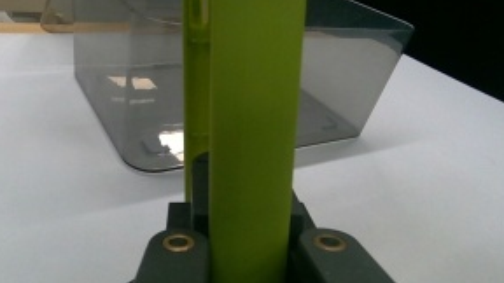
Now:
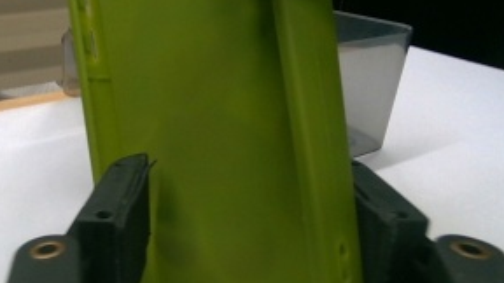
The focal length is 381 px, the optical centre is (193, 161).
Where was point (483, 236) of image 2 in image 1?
[442, 226]
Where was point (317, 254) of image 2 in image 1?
moved
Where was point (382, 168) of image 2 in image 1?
[355, 155]
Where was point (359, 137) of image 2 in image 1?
[342, 123]
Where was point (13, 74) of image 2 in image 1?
out of view
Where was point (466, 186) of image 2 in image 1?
[428, 180]
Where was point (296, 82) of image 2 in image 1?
moved
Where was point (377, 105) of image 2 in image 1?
[366, 95]
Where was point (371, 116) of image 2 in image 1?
[359, 104]
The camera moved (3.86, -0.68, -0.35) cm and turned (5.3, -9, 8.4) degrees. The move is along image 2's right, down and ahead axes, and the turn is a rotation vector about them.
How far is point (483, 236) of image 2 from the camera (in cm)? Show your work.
Match in image 1: (442, 226)
Lens distortion: small
Corrected for the turn = (442, 226) rotated by (-5.3, 9, -8.4) degrees = (555, 226)
Parallax in x = 555 − 483 = 72 px
Pixels from centre = 555 − 193 = 362 px
Depth = (focal length × move right − pixels from centre × move ahead) / parallax = (381 × 3.86 − 362 × (-0.35)) / 72 = (1470.66 − (-126.7)) / 72 = 1597.36 / 72 = 22.2 cm
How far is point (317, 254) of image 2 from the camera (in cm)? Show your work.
Match in image 1: it moved, so can't triangulate
Depth by eye ≈ 6.3 cm
